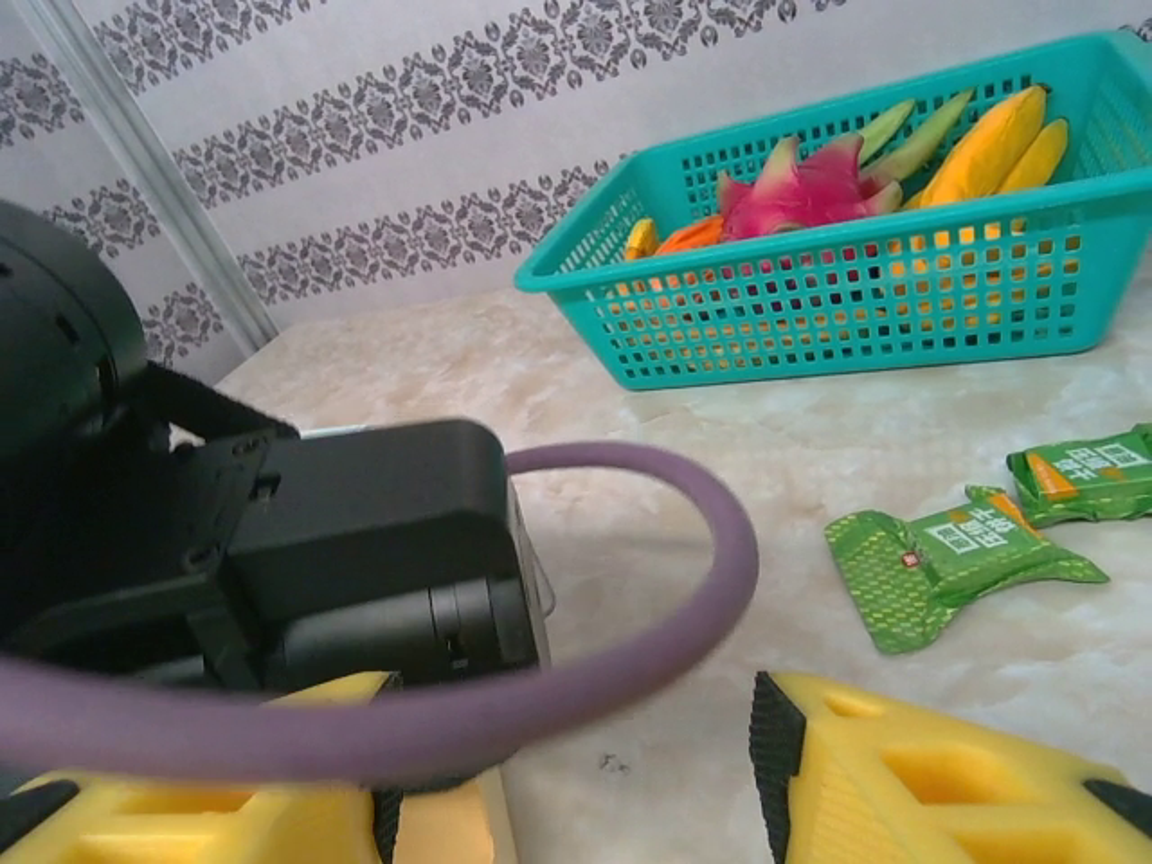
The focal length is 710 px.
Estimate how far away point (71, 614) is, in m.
0.12
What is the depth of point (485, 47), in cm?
61.1
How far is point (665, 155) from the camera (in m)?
0.59
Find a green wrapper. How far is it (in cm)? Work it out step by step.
Location: (1093, 481)
Opposite edges: (1078, 441), (1096, 521)
Span in pixels = sqrt((1096 - 1078)**2 + (521 - 441)**2) = 82 px
True span ~ 3.5 cm
Distance = focal length * true span / span in pixels = 710 * 3.5 / 82 = 30.3 cm
